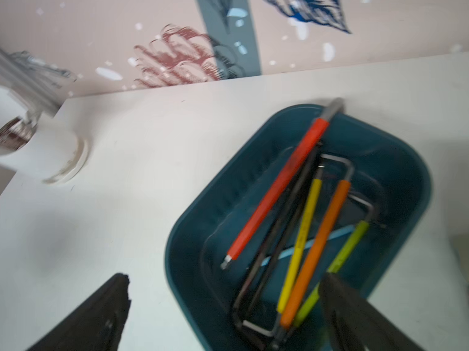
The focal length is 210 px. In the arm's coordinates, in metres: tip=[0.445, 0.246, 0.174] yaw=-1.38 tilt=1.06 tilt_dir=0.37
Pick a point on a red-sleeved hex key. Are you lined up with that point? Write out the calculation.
Red-sleeved hex key: at (278, 193)
Spot straight below the gripper: (267, 297)
Gap right in the image ≈ 0.027 m
Gap up in the image ≈ 0.094 m
Image right, in the arm's axes = (cos(yaw), sin(yaw)) = (cos(-1.38), sin(-1.38)) = (0.190, -0.982)
Image up, in the arm's axes = (-sin(yaw), cos(yaw)) = (0.982, 0.190)
Move = gap right · image right + gap up · image up = 0.027 · (0.190, -0.982) + 0.094 · (0.982, 0.190) = (0.097, -0.009) m
New position = tip + move = (0.445, 0.246) + (0.097, -0.009) = (0.542, 0.237) m
Distance to move = √(0.097² + (-0.009)²) = 0.097 m
Lined up (within 0.02 m)? 0.097 ≥ 0.02, so no
